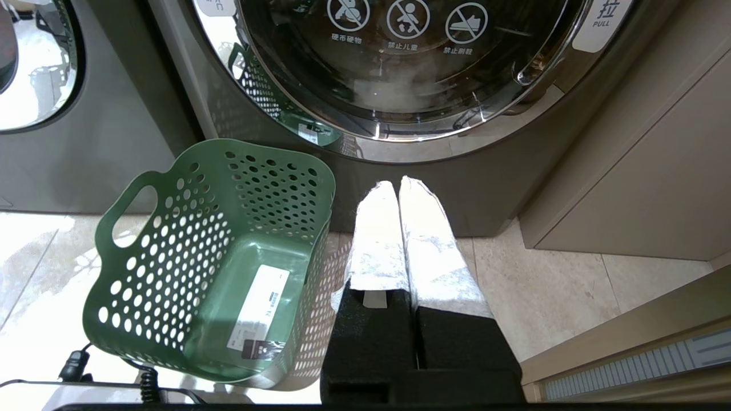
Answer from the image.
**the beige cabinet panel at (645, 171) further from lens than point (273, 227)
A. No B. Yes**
A

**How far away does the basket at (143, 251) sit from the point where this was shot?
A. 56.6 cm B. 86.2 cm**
A

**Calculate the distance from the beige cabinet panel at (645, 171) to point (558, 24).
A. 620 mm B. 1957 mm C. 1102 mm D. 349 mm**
D

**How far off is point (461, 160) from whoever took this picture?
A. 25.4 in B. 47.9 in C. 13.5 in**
A

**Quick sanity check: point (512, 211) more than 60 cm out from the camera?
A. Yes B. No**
A

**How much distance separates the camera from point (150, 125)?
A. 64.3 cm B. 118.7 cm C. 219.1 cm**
A

